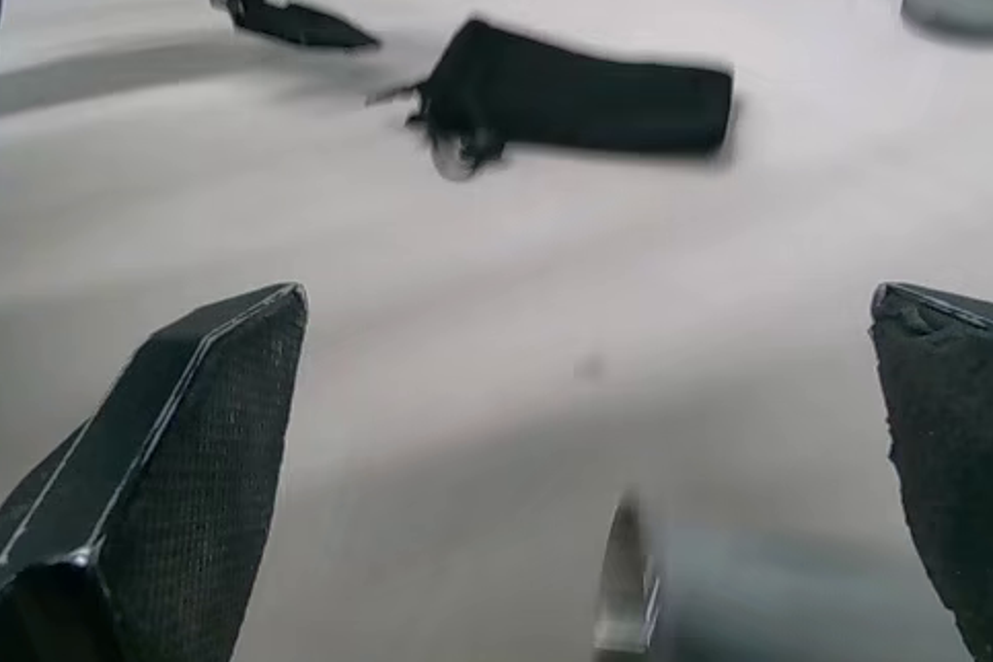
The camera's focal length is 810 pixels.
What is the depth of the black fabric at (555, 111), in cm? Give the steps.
Physical span ≈ 14.6 cm
Endpoints: (419, 84), (719, 145)
Apparent span = √((719 − 419)² + (145 − 84)²) = 306 px
Depth = focal length × physical span / apparent span = 810 × 14.6 / 306 = 38.6 cm
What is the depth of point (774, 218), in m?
0.326
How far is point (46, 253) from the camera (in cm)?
29.9
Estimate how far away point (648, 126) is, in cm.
37.4
